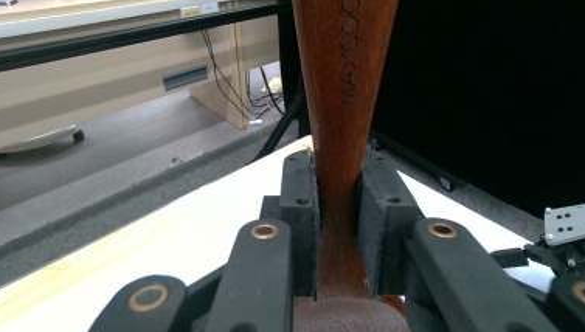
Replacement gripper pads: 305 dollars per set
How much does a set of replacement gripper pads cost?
305 dollars

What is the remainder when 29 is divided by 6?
The remainder is 5.

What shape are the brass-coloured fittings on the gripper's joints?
They are round, like small rings.

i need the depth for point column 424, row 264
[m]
I'd estimate 0.06 m.

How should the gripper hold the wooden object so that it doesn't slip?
Keep the two dark pads pressed firmly and evenly on both sides of the wood.

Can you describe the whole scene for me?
A dark robotic gripper is holding a reddish-brown wooden object upright over a white surface. Behind it are a light-coloured desk with cables beneath it, a grey floor and a large black area on the right.

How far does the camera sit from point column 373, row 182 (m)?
I'd say 0.09 m.

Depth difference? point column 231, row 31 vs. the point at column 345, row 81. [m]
Point column 231, row 31 is 1.44 m farther back.

